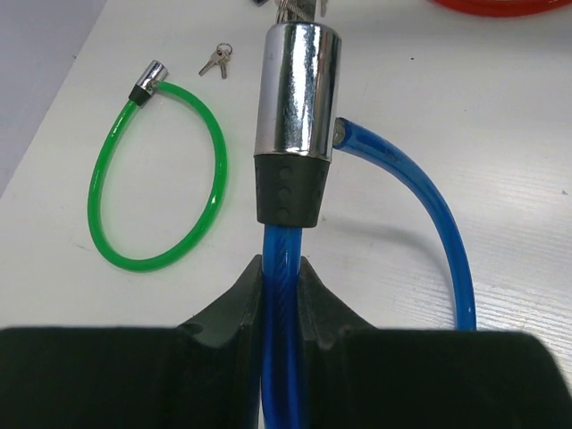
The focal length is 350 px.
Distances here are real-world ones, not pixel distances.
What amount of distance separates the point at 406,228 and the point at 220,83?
27.0 cm

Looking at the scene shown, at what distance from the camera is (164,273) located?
34.5 centimetres

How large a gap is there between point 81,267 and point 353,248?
0.992ft

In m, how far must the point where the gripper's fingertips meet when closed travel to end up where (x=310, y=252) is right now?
0.15

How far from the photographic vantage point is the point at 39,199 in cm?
44.7

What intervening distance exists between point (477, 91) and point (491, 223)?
12.0 cm

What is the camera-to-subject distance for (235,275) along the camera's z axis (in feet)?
1.04

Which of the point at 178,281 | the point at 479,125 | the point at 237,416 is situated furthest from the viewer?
the point at 178,281

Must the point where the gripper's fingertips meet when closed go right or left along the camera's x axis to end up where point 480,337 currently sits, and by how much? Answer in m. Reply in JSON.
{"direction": "right", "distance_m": 0.023}

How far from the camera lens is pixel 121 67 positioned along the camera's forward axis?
1.569ft

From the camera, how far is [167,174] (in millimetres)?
386

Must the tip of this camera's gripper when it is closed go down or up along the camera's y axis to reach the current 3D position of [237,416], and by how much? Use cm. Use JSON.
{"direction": "down", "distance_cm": 2.2}

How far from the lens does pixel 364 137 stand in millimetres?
143

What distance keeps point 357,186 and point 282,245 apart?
8.31 inches

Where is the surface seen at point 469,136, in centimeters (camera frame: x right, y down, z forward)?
(15.1, -6.9, 28.7)

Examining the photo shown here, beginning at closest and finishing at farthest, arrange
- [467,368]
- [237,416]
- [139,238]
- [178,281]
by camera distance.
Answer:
[467,368]
[237,416]
[178,281]
[139,238]

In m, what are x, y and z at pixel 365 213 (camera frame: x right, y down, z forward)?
(0.065, -0.006, 0.296)

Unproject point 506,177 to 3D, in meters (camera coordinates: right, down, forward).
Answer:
(0.169, -0.033, 0.267)

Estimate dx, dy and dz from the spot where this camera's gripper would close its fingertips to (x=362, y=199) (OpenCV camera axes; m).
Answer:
(0.067, -0.036, 0.151)

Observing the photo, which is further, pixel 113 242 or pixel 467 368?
pixel 113 242

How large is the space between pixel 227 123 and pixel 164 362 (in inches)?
14.54

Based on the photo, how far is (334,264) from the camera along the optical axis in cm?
29.0

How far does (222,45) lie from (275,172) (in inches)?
15.13

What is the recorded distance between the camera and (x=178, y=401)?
3.9cm

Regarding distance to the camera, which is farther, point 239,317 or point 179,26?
point 179,26

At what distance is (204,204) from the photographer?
35.5 cm
